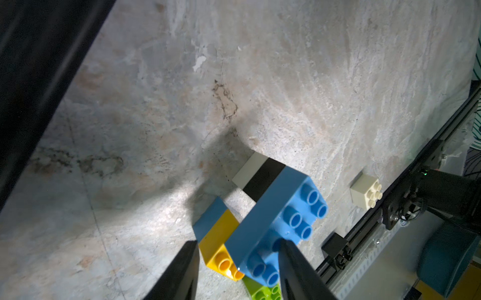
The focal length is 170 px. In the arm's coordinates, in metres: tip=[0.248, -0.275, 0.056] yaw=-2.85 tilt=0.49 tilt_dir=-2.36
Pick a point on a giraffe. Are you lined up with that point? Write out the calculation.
Giraffe: at (270, 221)
Where the gripper would land: (237, 248)
Error right in the picture ≈ 0.016 m
Error up in the picture ≈ 0.016 m
Picture right, in the arm's axes = (cos(yaw), sin(yaw)) = (cos(-2.85), sin(-2.85)) = (-0.958, -0.287)
Picture up, in the arm's axes = (-sin(yaw), cos(yaw)) = (0.287, -0.958)
Move = error right · picture right + error up · picture up = 0.016 · (-0.958, -0.287) + 0.016 · (0.287, -0.958) = (-0.011, -0.020) m
New position = tip + move = (0.248, -0.275) + (-0.011, -0.020) = (0.237, -0.295) m
Length of the move = √((-0.011)² + (-0.020)²) = 0.023 m
Lined up (within 0.02 m)? 0.023 ≥ 0.02, so no
